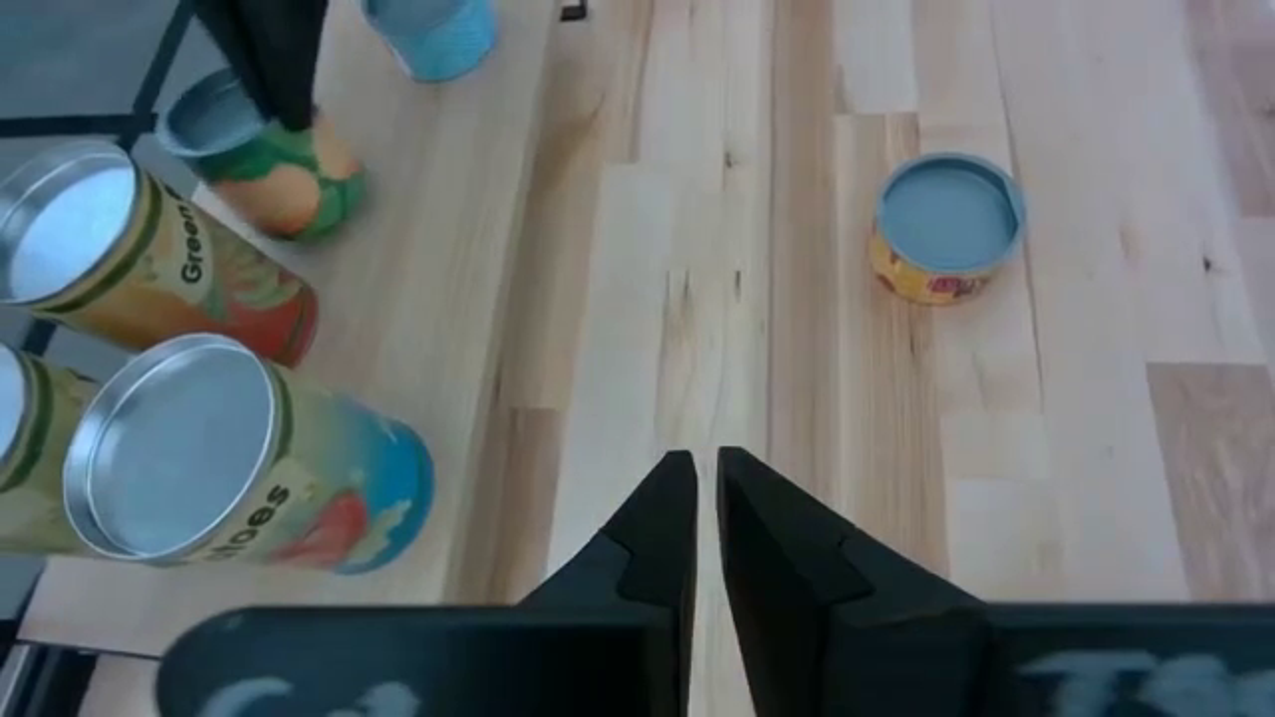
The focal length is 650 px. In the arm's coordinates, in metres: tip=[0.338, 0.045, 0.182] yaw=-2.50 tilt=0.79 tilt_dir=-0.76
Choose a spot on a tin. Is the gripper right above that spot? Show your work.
Tin: pixel (236, 467)
Going straight down, the gripper lands at: (743, 588)
Error right in the picture ~ -0.141 m
Error up in the picture ~ 0.023 m
Picture right, in the arm's axes = (cos(yaw), sin(yaw)) = (cos(-2.50), sin(-2.50)) = (-0.801, -0.598)
Picture up, in the arm's axes = (-sin(yaw), cos(yaw)) = (0.598, -0.801)
Move = error right * picture right + error up * picture up = -0.141 * (-0.801, -0.598) + 0.023 * (0.598, -0.801) = (0.127, 0.066) m
New position = tip + move = (0.338, 0.045) + (0.127, 0.066) = (0.465, 0.111) m
Distance to move = sqrt(0.127**2 + 0.066**2) = 0.143 m
Lined up (within 0.02 m)? 0.143 >= 0.02, so no
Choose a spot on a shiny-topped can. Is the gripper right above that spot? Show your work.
Shiny-topped can: pixel (126, 265)
Going straight down, the gripper lands at: (743, 588)
Error right in the picture ~ -0.203 m
Error up in the picture ~ 0.098 m
Picture right, in the arm's axes = (cos(yaw), sin(yaw)) = (cos(-2.50), sin(-2.50)) = (-0.801, -0.598)
Picture up, in the arm's axes = (-sin(yaw), cos(yaw)) = (0.598, -0.801)
Move = error right * picture right + error up * picture up = -0.203 * (-0.801, -0.598) + 0.098 * (0.598, -0.801) = (0.221, 0.043) m
New position = tip + move = (0.338, 0.045) + (0.221, 0.043) = (0.559, 0.088) m
Distance to move = sqrt(0.221**2 + 0.043**2) = 0.225 m
Lined up (within 0.02 m)? 0.225 >= 0.02, so no
